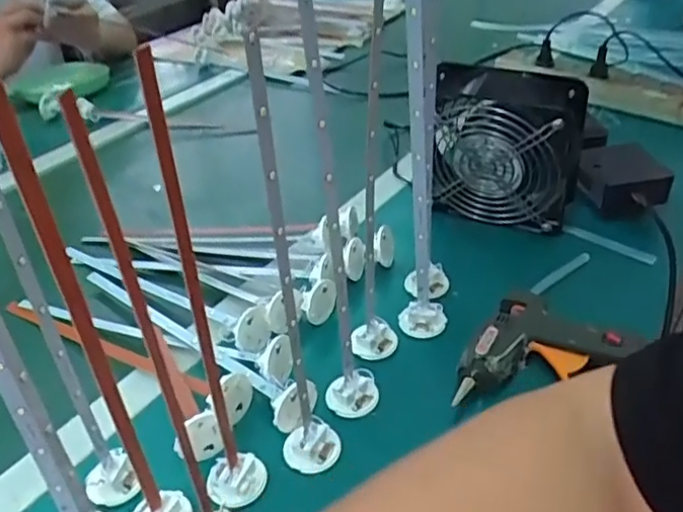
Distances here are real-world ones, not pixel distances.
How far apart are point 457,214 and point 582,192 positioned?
124 mm

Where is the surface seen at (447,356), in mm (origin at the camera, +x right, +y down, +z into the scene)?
(87, 83, 521)

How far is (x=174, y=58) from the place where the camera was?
1.026 meters

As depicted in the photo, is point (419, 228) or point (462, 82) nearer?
point (419, 228)

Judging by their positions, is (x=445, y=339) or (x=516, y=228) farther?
(x=516, y=228)

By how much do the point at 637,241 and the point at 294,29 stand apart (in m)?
0.728

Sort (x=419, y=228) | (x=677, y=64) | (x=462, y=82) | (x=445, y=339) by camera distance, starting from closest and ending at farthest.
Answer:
(x=419, y=228)
(x=445, y=339)
(x=462, y=82)
(x=677, y=64)

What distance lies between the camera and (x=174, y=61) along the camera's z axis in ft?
3.381

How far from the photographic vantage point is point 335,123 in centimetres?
97.2

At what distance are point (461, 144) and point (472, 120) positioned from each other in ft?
0.102

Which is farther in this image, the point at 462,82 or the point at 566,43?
the point at 566,43

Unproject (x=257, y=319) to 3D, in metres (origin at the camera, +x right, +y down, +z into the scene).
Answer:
(-0.066, 0.050, 0.505)

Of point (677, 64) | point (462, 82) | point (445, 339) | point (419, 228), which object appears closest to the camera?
point (419, 228)

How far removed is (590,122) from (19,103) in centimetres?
77.6

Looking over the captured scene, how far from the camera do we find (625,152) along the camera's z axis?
654 millimetres

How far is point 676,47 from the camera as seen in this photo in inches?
36.77

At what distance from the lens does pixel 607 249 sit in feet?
1.943

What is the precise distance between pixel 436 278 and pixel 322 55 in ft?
1.908

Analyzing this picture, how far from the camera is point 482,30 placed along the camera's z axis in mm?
1017

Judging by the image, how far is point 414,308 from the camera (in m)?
0.525

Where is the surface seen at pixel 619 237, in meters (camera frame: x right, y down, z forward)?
(0.264, -0.018, 0.603)

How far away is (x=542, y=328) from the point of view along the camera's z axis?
489mm

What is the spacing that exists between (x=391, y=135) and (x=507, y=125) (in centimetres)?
27.4
